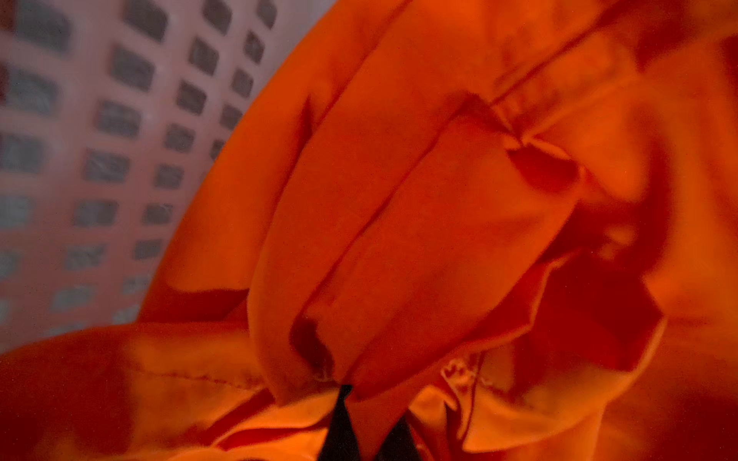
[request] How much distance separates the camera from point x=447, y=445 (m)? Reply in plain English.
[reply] Point x=447, y=445 lies at roughly 0.090 metres from the camera.
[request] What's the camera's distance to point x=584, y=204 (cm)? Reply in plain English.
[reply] Point x=584, y=204 sits 6.9 centimetres from the camera.
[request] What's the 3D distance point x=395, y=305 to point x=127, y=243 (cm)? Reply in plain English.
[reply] A string stretched from point x=395, y=305 to point x=127, y=243 would measure 7.5 centimetres.
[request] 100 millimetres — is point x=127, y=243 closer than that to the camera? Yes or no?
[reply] yes
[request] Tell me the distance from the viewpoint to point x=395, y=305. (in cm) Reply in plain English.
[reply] From where the picture was taken, point x=395, y=305 is about 7.1 centimetres away.
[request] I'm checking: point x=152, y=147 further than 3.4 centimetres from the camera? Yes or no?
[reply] yes
